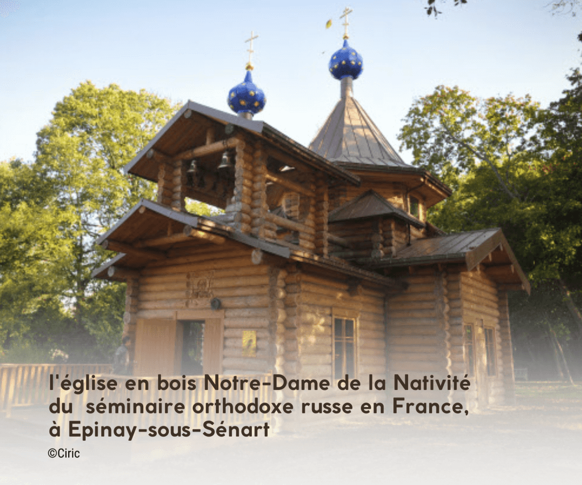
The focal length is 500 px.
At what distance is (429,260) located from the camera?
12.0m

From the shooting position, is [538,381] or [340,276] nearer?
[340,276]

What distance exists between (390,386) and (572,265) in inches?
476

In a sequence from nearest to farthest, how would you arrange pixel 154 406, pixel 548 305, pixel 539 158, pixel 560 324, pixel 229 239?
pixel 154 406, pixel 229 239, pixel 539 158, pixel 548 305, pixel 560 324

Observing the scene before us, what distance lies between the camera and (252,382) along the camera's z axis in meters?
8.80

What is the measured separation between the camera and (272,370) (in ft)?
31.0

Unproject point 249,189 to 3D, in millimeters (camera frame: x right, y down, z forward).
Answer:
(-849, -1101, 10258)

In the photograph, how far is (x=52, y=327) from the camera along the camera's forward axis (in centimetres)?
2041

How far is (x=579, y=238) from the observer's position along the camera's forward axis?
1920 cm

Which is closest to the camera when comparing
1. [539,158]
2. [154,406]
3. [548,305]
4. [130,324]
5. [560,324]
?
[154,406]

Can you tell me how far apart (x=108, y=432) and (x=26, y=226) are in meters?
13.5

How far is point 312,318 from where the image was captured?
10469mm

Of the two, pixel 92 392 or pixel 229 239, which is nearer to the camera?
pixel 92 392

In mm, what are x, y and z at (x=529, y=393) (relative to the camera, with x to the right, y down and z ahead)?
(9646, 6116, 20141)

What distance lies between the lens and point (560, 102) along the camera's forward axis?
63.4ft

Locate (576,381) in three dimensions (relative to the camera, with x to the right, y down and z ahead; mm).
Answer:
(16666, 8109, 29109)

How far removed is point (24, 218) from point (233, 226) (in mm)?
12329

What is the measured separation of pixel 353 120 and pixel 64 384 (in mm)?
13549

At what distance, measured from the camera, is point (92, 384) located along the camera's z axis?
7.63 m

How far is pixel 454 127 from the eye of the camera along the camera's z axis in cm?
2381

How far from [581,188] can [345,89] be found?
9860mm

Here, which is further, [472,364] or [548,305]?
[548,305]

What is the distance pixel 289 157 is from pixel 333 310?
3.56 metres
